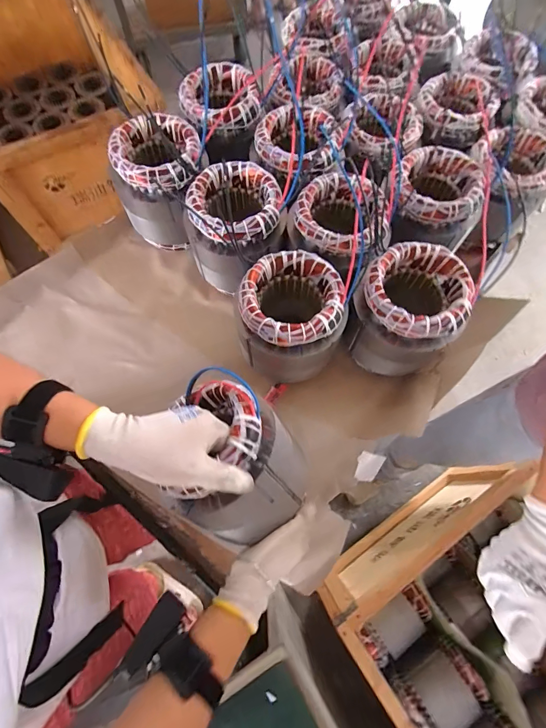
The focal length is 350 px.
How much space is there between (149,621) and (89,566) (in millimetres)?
94

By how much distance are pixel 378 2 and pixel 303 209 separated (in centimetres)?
57.9

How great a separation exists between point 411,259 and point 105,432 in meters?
0.44

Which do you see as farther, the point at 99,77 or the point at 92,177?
the point at 99,77

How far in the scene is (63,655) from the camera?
1.110 feet

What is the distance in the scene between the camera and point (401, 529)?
106.0cm

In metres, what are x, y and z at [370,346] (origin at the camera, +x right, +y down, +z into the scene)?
(0.142, -0.026, 0.511)

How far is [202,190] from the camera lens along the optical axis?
1.720ft

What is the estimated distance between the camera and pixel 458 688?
2.598ft

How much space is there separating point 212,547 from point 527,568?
0.38m

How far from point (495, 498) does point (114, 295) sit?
3.030 feet

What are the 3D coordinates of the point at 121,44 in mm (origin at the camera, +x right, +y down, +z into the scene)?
(-518, -1092, 1207)

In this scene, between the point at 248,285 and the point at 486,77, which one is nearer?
the point at 248,285

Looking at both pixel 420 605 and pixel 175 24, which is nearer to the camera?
pixel 420 605

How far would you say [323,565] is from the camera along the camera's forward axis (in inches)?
18.76

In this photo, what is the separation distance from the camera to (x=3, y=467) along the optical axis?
0.33 metres

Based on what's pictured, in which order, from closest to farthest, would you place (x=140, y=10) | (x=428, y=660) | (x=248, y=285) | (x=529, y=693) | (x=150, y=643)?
(x=150, y=643) < (x=248, y=285) < (x=428, y=660) < (x=529, y=693) < (x=140, y=10)

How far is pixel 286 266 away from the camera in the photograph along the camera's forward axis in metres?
0.49

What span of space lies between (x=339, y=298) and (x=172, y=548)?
16.47 inches

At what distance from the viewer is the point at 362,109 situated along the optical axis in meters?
0.62

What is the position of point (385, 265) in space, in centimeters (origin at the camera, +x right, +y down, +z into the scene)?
(15.1, -13.3, 47.3)

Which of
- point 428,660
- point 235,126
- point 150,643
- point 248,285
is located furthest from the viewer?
point 428,660

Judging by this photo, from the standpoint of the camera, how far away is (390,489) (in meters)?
1.29
